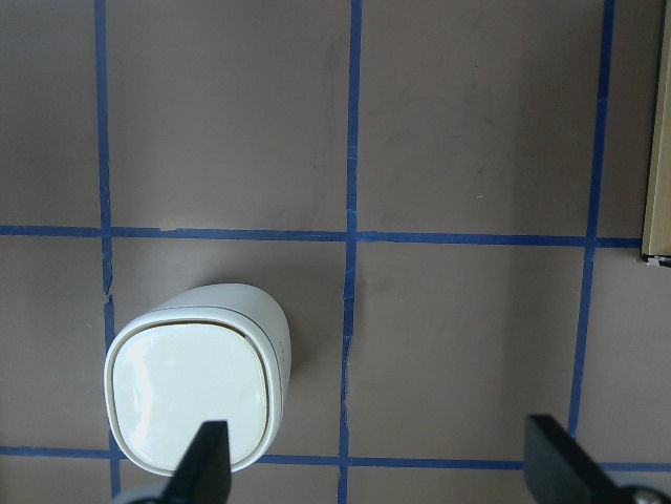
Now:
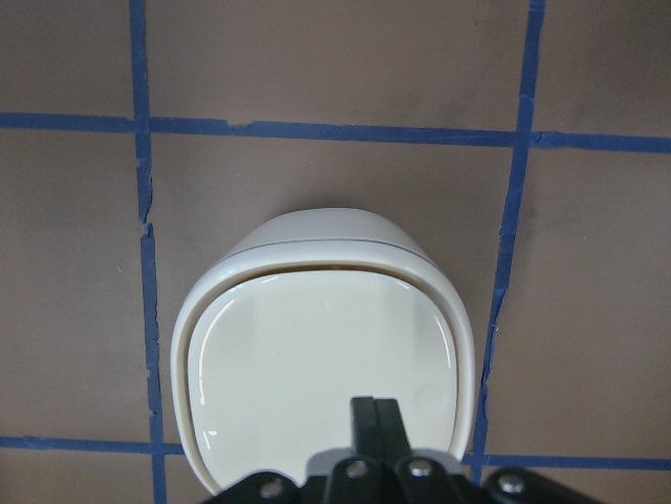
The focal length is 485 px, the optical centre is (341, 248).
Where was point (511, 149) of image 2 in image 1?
[345, 243]
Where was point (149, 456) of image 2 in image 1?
[108, 460]
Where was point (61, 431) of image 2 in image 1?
[47, 441]
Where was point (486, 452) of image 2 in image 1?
[350, 455]
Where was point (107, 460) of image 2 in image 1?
[79, 464]
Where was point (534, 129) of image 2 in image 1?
[358, 230]
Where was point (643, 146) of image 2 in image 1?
[431, 239]
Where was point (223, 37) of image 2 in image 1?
[157, 178]
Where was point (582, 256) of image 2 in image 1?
[400, 312]
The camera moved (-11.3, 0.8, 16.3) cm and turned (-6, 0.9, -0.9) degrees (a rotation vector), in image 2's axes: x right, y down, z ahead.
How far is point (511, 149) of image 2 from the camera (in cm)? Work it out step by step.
Match in image 1: (345, 243)
Lens distortion: small
With the camera's turn undone = (345, 243) rotated by (6, -0.9, 0.9) degrees = (338, 192)
Disparity in x = 338 − 511 = -173 px
Pixels from centre = 338 − 341 = -3 px
Depth = (focal length × move right − pixels from centre × move ahead) / disparity = (485 × (-11.3) − (-3) × 16.3) / (-173) = (-5480.5 − (-48.9)) / (-173) = -5431.6 / (-173) = 31.4 cm
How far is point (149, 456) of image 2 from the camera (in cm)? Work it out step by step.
Match in image 1: (108, 460)
Lens distortion: small
With the camera's turn undone = (108, 460) rotated by (6, -0.9, 0.9) degrees = (105, 400)
Disparity in y = 400 − 456 = -56 px
Pixels from centre = 400 − 248 = 152 px
Depth = (focal length × move down − pixels from centre × move ahead) / disparity = (485 × 0.8 − 152 × 16.3) / (-56) = (388 − 2477.6) / (-56) = -2089.6 / (-56) = 37.3 cm
